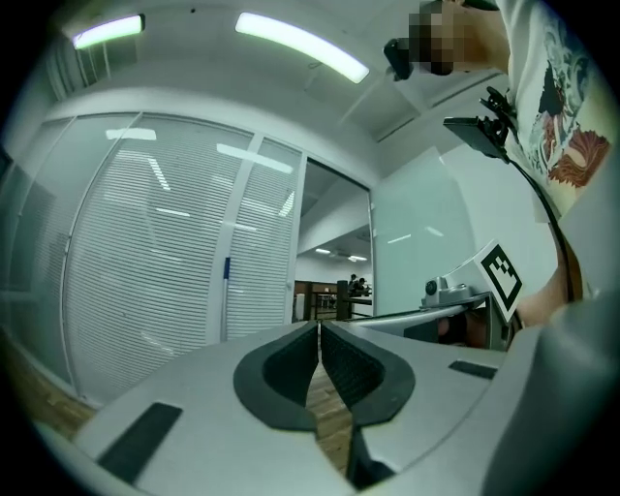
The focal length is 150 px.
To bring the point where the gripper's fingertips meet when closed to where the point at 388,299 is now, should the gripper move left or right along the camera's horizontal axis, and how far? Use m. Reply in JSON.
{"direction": "right", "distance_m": 0.713}

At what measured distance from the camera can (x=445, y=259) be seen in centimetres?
91.5

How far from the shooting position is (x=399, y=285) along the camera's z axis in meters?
1.233

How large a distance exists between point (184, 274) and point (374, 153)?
2.827 m

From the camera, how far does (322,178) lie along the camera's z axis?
337.1cm

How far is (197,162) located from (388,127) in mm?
2951

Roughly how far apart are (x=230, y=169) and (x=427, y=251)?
1712 millimetres

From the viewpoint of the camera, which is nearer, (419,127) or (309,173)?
(419,127)

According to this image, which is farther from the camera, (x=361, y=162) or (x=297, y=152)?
(x=361, y=162)

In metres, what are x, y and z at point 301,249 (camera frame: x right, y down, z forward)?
(-0.432, 0.036, 4.586)

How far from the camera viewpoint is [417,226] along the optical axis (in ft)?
3.794

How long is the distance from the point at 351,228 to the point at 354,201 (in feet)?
1.847

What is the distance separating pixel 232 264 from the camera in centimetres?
85.0

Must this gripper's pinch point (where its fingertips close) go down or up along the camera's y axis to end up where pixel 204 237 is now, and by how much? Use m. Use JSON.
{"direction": "up", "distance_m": 0.119}

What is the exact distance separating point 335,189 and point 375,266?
250.5cm

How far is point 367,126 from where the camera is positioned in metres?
2.107

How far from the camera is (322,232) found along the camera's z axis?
3701 mm

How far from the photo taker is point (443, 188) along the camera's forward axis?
944 millimetres

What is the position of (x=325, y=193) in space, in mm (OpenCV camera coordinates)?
(262, -1510, 3843)

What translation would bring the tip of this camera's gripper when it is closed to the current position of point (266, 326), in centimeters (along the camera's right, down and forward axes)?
(-32.9, 46.8, 76.2)

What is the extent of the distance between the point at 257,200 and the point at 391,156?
2.285 metres

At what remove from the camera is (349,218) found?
286.7 cm

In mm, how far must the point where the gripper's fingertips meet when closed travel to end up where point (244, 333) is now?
956

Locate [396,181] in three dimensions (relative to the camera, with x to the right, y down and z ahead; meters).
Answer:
(0.881, -0.726, 1.388)

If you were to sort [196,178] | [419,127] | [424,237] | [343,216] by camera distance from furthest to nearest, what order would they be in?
1. [343,216]
2. [419,127]
3. [424,237]
4. [196,178]

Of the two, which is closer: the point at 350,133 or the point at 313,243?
the point at 350,133

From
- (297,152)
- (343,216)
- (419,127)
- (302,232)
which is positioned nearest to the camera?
(297,152)
